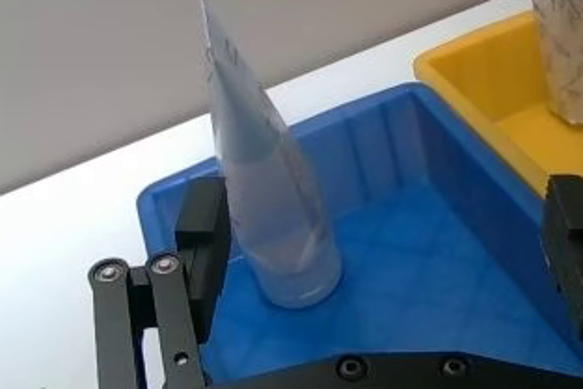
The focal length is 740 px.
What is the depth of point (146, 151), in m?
0.590
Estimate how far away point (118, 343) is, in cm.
13.5
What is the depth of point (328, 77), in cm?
62.4
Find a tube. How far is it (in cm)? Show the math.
Pixel: (265, 190)
Edges: (219, 159), (291, 135)
Apparent size = √((291 − 219)² + (159 − 135)²) = 76 px
True size ≈ 3.6 cm
Depth = focal length × true size / apparent size = 740 × 3.6 / 76 = 35.1 cm
